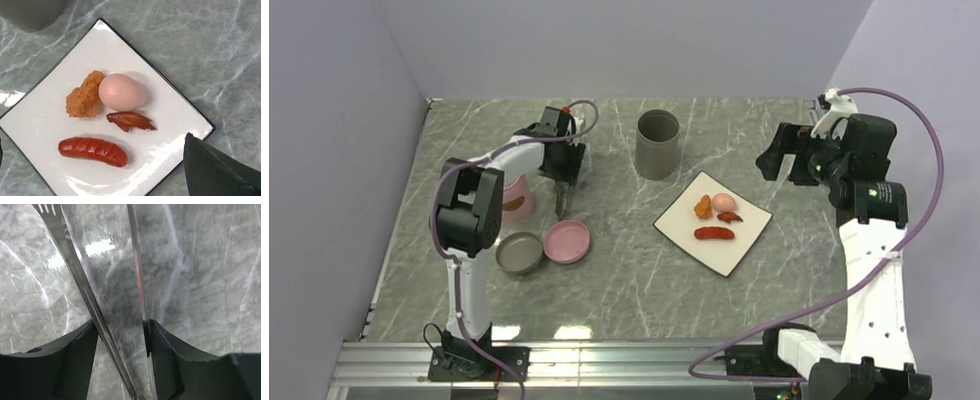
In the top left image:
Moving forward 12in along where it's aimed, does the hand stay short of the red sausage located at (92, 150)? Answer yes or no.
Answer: No
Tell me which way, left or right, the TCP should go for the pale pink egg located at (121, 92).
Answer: Right
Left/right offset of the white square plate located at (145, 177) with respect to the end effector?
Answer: Right 6.0cm
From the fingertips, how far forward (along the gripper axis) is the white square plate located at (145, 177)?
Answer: 10.6cm
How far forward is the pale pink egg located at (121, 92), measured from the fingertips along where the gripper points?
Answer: 18.2cm
